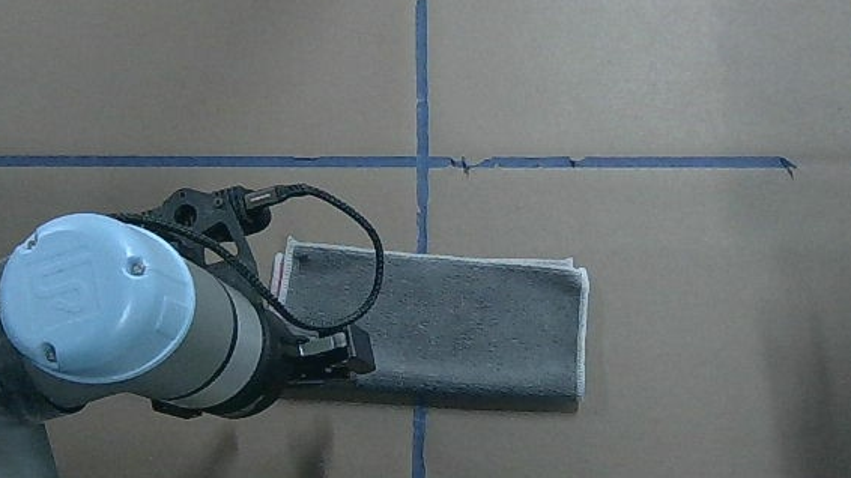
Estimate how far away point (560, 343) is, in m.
0.83
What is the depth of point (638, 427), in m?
0.82
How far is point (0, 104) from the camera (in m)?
0.91
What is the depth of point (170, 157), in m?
0.90
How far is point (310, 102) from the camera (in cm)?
92.1
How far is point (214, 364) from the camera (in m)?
0.55
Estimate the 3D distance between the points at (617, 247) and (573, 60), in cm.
18.3
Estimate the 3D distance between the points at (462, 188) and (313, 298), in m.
0.16
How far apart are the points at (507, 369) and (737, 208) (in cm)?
24.8
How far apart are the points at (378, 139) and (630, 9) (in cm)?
26.3
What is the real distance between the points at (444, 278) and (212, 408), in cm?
28.1
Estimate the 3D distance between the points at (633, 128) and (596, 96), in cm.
4.5
